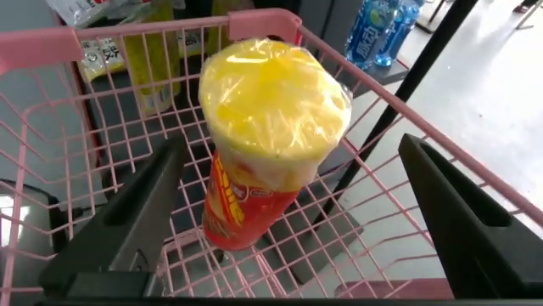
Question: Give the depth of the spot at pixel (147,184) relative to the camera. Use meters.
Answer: Around 0.10 meters.

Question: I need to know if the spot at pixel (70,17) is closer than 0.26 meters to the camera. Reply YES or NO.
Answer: NO.

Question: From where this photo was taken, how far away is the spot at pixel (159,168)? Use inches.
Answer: Around 4 inches.

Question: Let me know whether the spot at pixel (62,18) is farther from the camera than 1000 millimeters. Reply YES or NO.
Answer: NO.

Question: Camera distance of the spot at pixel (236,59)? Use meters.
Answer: Around 0.14 meters.

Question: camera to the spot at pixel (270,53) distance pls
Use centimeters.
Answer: Around 15 centimeters.

